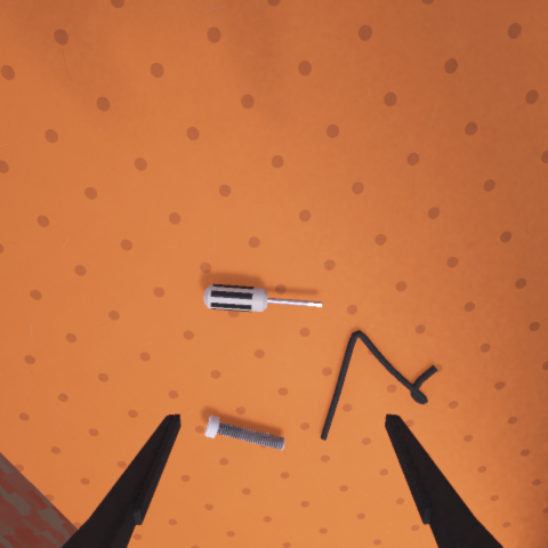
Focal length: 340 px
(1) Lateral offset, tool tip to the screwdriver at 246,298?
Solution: left by 2.5 centimeters
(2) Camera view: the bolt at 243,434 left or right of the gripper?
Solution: left
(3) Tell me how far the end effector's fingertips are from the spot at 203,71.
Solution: about 19.3 centimeters
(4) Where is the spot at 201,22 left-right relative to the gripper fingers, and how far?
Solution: left by 4.6 centimeters
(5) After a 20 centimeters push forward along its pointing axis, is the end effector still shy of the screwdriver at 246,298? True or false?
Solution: false
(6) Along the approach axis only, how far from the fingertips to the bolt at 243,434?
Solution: about 12.5 centimeters
